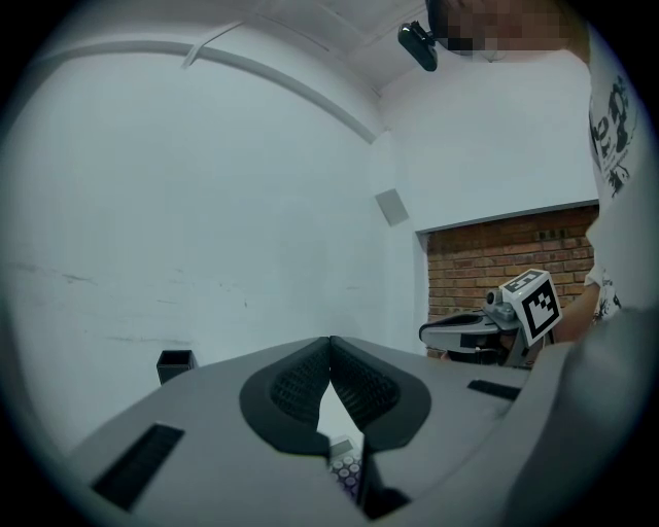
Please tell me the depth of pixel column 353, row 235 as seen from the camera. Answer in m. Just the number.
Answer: 0.829
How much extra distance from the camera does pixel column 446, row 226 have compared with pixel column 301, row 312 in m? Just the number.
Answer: 0.258
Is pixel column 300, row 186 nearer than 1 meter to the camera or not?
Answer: yep
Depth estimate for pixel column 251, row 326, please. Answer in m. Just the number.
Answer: 0.475
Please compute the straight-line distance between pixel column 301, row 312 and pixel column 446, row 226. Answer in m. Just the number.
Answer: 0.996
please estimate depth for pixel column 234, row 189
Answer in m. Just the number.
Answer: 0.472
